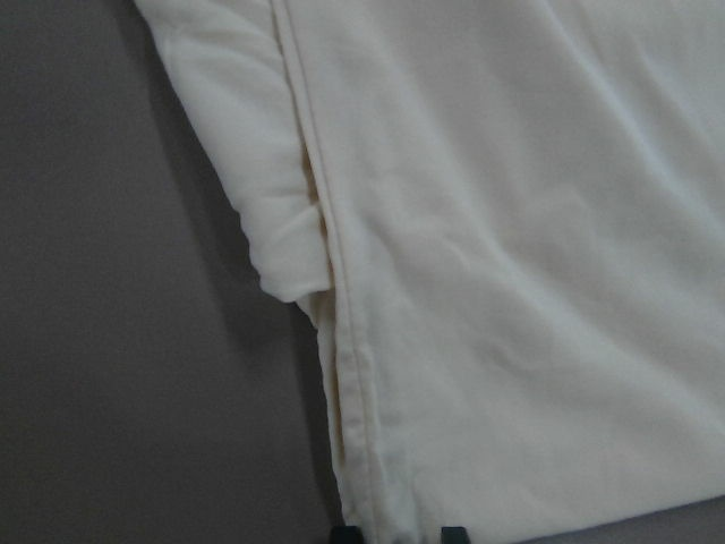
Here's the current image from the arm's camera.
Q1. Find out if the spot at pixel [363, 340] is farther than 3 in from the camera
A1. Yes

Q2. For this image, determine the depth of the spot at pixel [177, 166]. Report lengths in inches.
A2. 6.2 in

Q3. Estimate the distance from the camera to the spot at pixel [348, 280]. Report lengths in inches.
A3. 6.2 in

Q4. dist the spot at pixel [482, 56] to the spot at pixel [177, 166]? Report lengths in inches.
A4. 4.2 in

Q5. how far away is the spot at pixel [482, 56] from the camera in this shot
Report lengths in inches.
A5. 7.0 in

